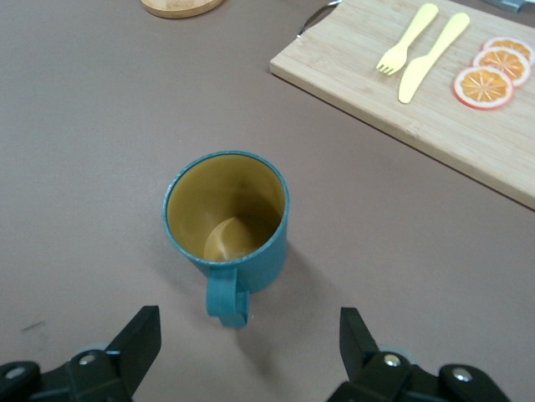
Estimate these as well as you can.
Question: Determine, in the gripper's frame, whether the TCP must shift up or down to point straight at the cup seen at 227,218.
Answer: up

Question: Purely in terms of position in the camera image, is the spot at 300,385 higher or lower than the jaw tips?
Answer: lower

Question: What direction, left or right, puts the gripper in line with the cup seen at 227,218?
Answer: left

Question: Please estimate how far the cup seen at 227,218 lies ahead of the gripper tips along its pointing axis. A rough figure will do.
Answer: 0.14 metres

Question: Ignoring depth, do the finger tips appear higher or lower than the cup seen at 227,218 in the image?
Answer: lower

